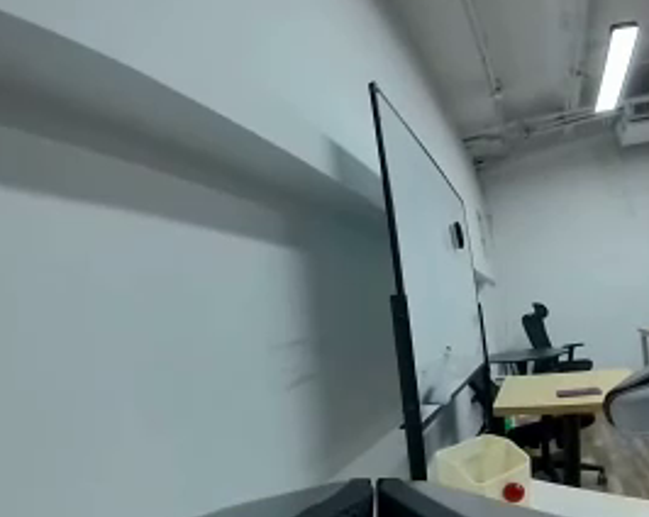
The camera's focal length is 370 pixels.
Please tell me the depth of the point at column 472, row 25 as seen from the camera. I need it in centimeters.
I'd estimate 244.3 cm.
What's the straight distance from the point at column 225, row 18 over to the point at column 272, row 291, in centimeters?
Looks like 62.6 cm.
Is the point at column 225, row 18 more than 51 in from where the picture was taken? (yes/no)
no
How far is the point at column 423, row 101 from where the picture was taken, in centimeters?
Roughly 248.6 cm from the viewpoint.
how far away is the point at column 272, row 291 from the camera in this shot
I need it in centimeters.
92.0 cm from the camera.
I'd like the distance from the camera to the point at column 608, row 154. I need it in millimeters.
It's about 3979 mm away.
